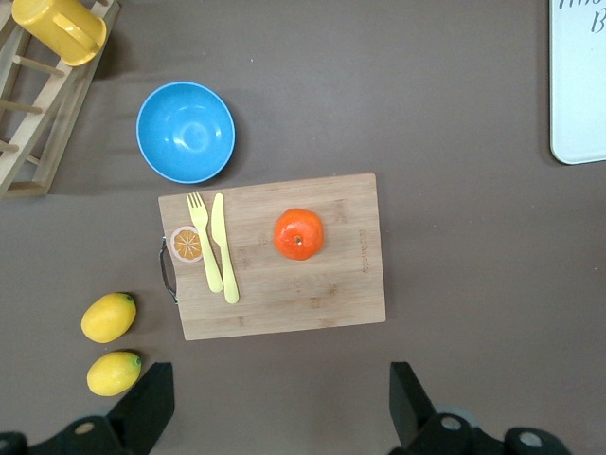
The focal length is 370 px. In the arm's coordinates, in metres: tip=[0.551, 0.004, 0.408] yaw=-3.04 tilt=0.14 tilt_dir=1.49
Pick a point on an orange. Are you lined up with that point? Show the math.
Orange: at (298, 235)
Where the gripper would land: (304, 220)
Gap right in the picture: about -0.009 m
Gap up in the picture: about -0.019 m
Picture right, in the arm's axes = (cos(yaw), sin(yaw)) = (cos(-3.04), sin(-3.04)) = (-0.995, -0.101)
Picture up, in the arm's axes = (-sin(yaw), cos(yaw)) = (0.101, -0.995)
Move = gap right * picture right + gap up * picture up = -0.009 * (-0.995, -0.101) + (-0.019) * (0.101, -0.995) = (0.007, 0.020) m
Target = tip + move = (0.551, 0.004) + (0.007, 0.020) = (0.558, 0.024) m
Distance to move = sqrt(0.007^2 + 0.020^2) = 0.021 m
Lined up (within 0.02 m)? 0.021 >= 0.02, so no
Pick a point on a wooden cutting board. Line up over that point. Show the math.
Wooden cutting board: at (275, 303)
Where the gripper would land: (304, 220)
Gap right in the picture: about -0.052 m
Gap up in the picture: about -0.141 m
Picture right, in the arm's axes = (cos(yaw), sin(yaw)) = (cos(-3.04), sin(-3.04)) = (-0.995, -0.101)
Picture up, in the arm's axes = (-sin(yaw), cos(yaw)) = (0.101, -0.995)
Move = gap right * picture right + gap up * picture up = -0.052 * (-0.995, -0.101) + (-0.141) * (0.101, -0.995) = (0.037, 0.146) m
Target = tip + move = (0.551, 0.004) + (0.037, 0.146) = (0.588, 0.150) m
Distance to move = sqrt(0.037^2 + 0.146^2) = 0.151 m
Lined up before moving (within 0.02 m)? 0.151 >= 0.02, so no
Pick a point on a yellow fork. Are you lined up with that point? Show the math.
Yellow fork: at (204, 241)
Where the gripper would land: (304, 220)
Gap right in the picture: about -0.155 m
Gap up in the picture: about -0.039 m
Picture right, in the arm's axes = (cos(yaw), sin(yaw)) = (cos(-3.04), sin(-3.04)) = (-0.995, -0.101)
Picture up, in the arm's axes = (-sin(yaw), cos(yaw)) = (0.101, -0.995)
Move = gap right * picture right + gap up * picture up = -0.155 * (-0.995, -0.101) + (-0.039) * (0.101, -0.995) = (0.150, 0.054) m
Target = tip + move = (0.551, 0.004) + (0.150, 0.054) = (0.701, 0.058) m
Distance to move = sqrt(0.150^2 + 0.054^2) = 0.159 m
Lined up (within 0.02 m)? 0.159 >= 0.02, so no
